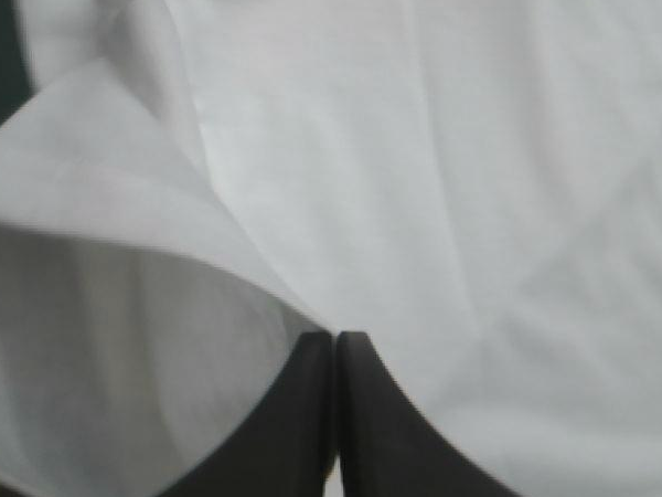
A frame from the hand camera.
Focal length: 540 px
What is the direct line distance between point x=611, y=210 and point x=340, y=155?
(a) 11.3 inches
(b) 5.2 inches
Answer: (b) 5.2 inches
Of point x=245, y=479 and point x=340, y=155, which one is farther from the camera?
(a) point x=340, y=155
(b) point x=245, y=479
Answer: (a) point x=340, y=155
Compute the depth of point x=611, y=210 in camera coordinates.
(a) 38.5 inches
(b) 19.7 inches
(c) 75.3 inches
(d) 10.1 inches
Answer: (d) 10.1 inches
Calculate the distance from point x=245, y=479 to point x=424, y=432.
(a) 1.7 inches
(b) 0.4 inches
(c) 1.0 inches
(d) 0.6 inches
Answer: (c) 1.0 inches
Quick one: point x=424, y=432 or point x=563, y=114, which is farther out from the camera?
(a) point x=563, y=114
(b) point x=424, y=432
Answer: (a) point x=563, y=114
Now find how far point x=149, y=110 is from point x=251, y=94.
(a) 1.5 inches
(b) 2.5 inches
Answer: (a) 1.5 inches
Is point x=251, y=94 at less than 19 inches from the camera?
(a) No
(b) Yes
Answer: (b) Yes
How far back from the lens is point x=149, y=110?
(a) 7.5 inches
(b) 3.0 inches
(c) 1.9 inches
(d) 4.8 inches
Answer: (a) 7.5 inches
